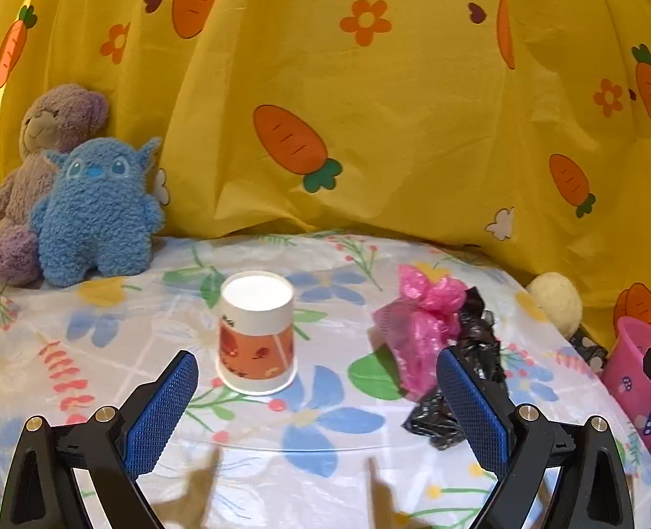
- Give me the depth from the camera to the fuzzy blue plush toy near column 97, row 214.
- Approximately 10.8 inches
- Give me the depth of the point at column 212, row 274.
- Approximately 13.6 inches
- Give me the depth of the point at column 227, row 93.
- Approximately 11.4 inches
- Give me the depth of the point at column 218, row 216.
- Approximately 14.7 inches
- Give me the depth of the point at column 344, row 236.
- Approximately 18.3 inches
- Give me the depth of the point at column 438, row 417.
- Approximately 7.5 inches
